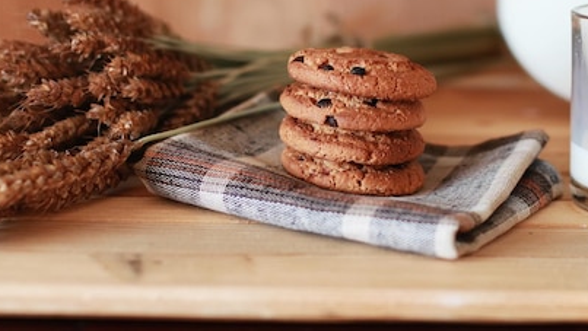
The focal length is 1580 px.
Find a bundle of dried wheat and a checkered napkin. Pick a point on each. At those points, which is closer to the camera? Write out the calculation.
Bundle of dried wheat: at (105, 102), depth ≈ 71.1 cm
Checkered napkin: at (385, 222), depth ≈ 64.3 cm
Compare the depths: 64.3 < 71.1
Closer to the camera: checkered napkin
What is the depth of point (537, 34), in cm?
81.0
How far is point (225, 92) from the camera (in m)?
0.809
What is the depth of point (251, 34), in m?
1.042
